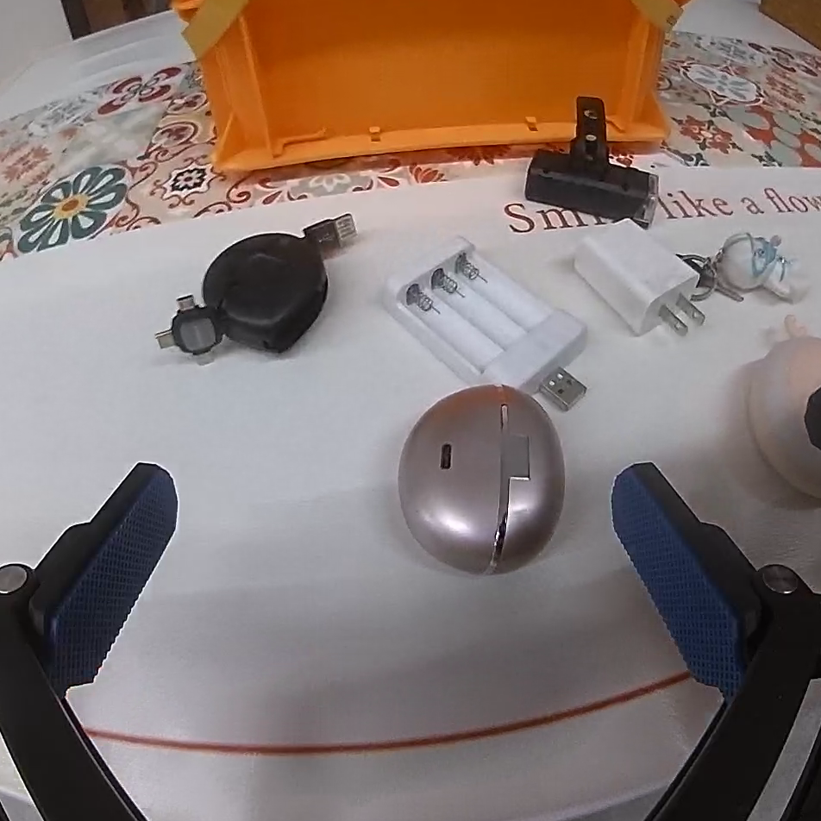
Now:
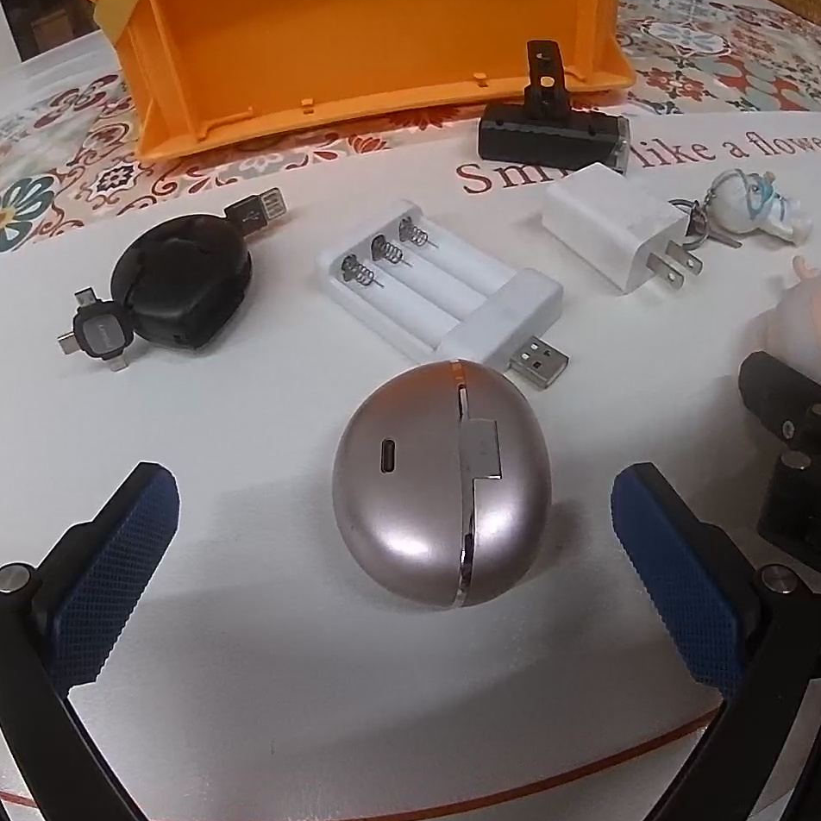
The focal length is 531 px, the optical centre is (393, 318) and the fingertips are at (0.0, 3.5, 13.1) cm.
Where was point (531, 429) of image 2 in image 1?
[553, 443]
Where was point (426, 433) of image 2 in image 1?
[474, 441]
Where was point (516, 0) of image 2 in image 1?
[570, 54]
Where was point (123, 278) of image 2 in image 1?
[215, 285]
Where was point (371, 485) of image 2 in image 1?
[429, 477]
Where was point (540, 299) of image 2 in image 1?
[568, 338]
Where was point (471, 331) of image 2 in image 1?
[511, 359]
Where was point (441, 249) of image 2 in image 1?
[490, 284]
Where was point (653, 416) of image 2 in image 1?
[653, 439]
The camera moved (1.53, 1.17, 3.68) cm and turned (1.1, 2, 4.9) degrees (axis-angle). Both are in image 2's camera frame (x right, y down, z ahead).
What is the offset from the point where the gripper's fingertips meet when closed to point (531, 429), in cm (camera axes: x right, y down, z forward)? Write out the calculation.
Same point in image 1: (553, 443)
Lens distortion: too large to triangulate
Depth by eye: about 12.1 cm
Right of the camera: about 3.3 cm
Down from the camera: about 2.6 cm
From the fingertips = (right, down, depth) - fingertips = (3.3, 2.6, 12.1) - (0.0, 3.5, 13.1) = (3.3, -0.9, -1.0) cm
Between the fingers? maybe
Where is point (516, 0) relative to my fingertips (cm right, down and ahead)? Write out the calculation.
Same point in image 1: (570, 54)
Lens distortion: too large to triangulate
Depth by eye: about 23.6 cm
Right of the camera: about 6.4 cm
Down from the camera: about -16.6 cm
From the fingertips = (right, down, depth) - fingertips = (6.4, -16.6, 23.6) - (0.0, 3.5, 13.1) = (6.4, -20.1, 10.5) cm
Between the fingers? no
